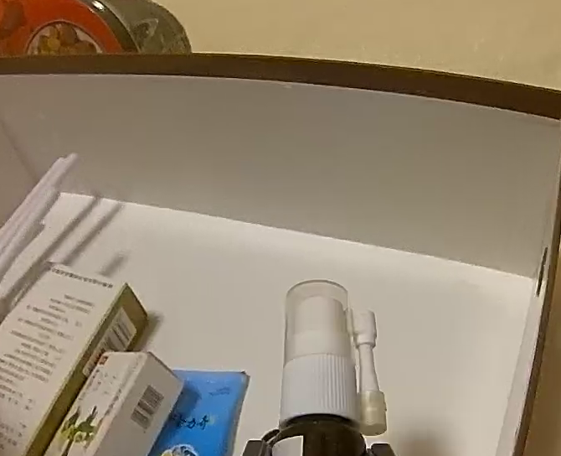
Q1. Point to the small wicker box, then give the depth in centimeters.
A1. Not in frame

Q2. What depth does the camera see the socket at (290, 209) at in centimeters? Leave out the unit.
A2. No socket in view

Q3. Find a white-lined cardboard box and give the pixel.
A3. (254, 140)

